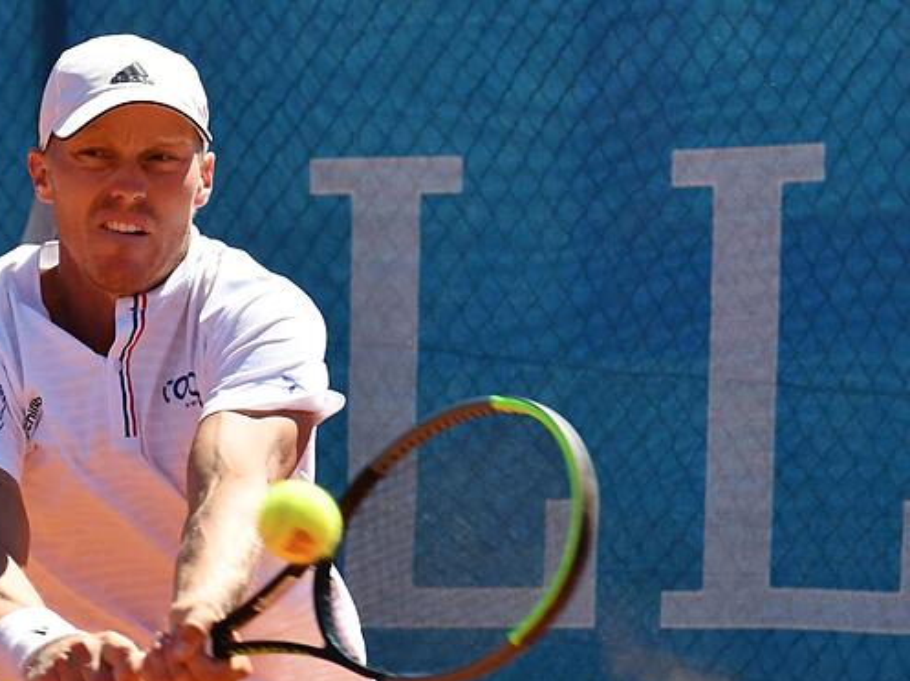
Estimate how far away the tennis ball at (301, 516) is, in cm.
528.5
